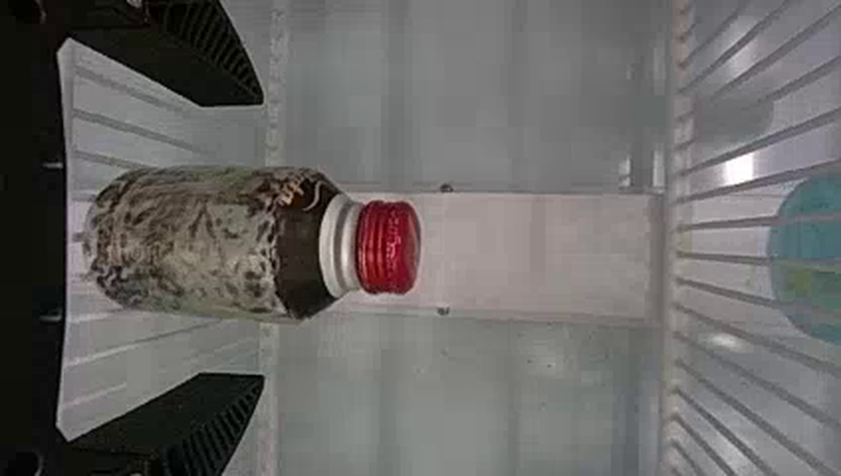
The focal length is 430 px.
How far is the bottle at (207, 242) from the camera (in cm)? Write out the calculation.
True span ≈ 13.0 cm
Opposite edges: (84, 239), (419, 248)
Span in pixels = √((419 − 84)² + (248 − 239)²) = 335 px
Depth = focal length × true span ÷ span in pixels = 430 × 13.0 ÷ 335 = 16.7 cm
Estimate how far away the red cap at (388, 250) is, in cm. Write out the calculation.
True span ≈ 3.4 cm
Opposite edges: (388, 203), (388, 292)
Span in pixels = 292 − 203 = 89 px
Depth = focal length × true span ÷ span in pixels = 430 × 3.4 ÷ 89 = 16.4 cm
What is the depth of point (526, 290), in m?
0.303
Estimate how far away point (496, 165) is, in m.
0.313
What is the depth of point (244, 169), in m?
0.175
